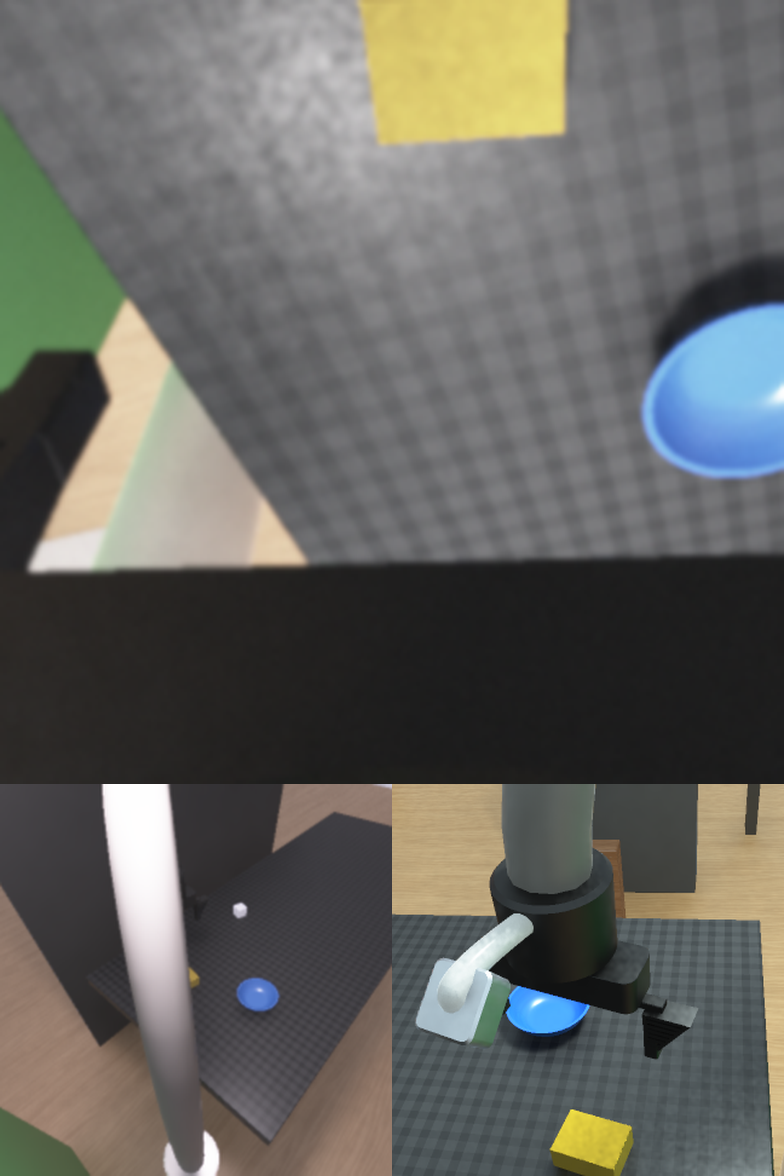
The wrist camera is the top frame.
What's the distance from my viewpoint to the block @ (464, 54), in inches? 9
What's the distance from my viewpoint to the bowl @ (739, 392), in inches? 14
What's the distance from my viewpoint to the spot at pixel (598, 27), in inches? 10
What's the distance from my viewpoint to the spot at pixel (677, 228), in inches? 12
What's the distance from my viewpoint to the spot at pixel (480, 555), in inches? 17
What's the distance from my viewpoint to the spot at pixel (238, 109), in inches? 11
